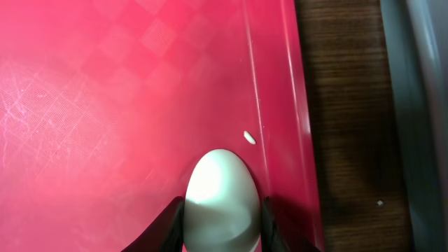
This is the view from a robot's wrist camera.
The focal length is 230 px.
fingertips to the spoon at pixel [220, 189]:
0.010 m
